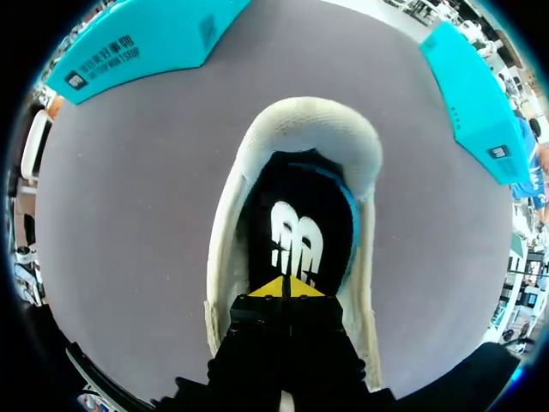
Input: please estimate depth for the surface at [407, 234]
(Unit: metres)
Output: The depth is 0.174 metres.
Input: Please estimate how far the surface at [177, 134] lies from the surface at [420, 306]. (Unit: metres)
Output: I'd say 0.371 metres.
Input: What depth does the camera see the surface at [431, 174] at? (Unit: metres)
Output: 0.183 metres.
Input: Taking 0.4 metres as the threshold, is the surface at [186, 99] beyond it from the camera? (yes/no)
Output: No
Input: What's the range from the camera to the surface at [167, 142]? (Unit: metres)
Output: Somewhere near 0.147 metres.
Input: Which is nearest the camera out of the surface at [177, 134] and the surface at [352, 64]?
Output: Looks like the surface at [177, 134].
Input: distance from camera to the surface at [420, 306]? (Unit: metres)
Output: About 0.177 metres.
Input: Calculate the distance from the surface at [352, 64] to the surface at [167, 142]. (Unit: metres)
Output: About 0.251 metres.
